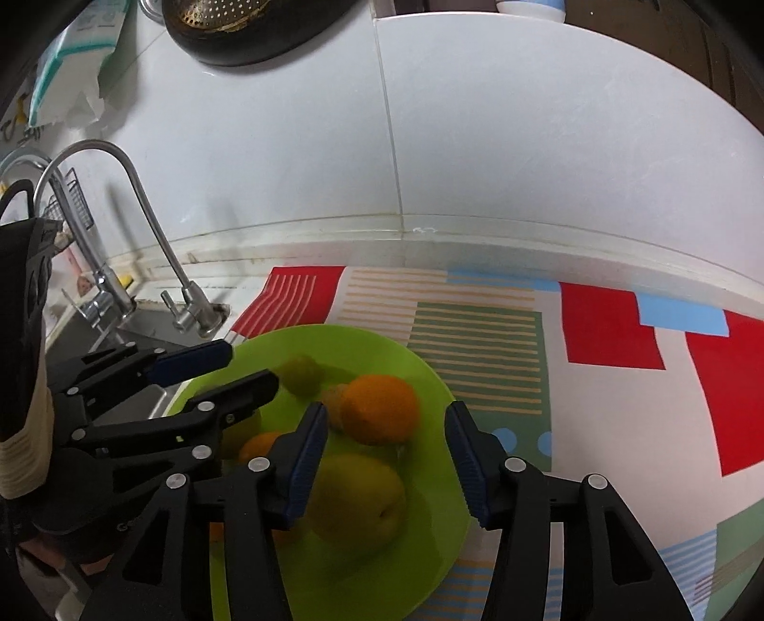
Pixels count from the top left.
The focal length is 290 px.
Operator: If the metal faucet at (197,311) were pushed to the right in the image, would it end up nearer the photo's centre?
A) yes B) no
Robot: A
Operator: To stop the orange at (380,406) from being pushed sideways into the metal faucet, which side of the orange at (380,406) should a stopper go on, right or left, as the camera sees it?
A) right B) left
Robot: B
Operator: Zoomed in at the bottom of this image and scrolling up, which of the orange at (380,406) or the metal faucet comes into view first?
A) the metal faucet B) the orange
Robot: B
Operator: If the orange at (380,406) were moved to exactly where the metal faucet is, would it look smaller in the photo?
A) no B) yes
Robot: B
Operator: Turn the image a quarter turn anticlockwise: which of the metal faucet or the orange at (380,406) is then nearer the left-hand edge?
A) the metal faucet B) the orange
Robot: A
